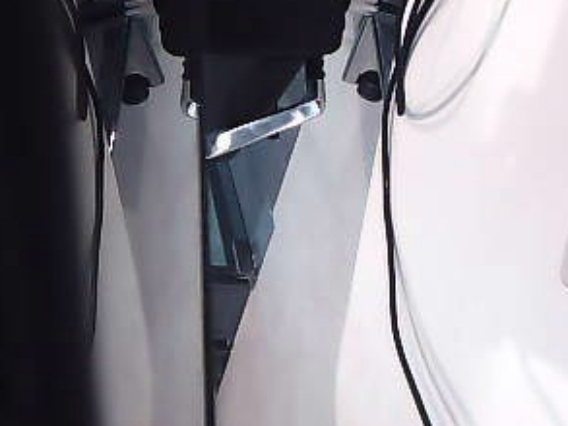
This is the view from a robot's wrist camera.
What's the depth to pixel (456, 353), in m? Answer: approximately 0.411 meters
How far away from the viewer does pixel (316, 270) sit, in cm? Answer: approximately 224.5 centimeters
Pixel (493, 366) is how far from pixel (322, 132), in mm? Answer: approximately 1894 millimeters
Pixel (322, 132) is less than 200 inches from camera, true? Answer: yes
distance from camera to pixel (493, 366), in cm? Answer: approximately 38.1 centimeters
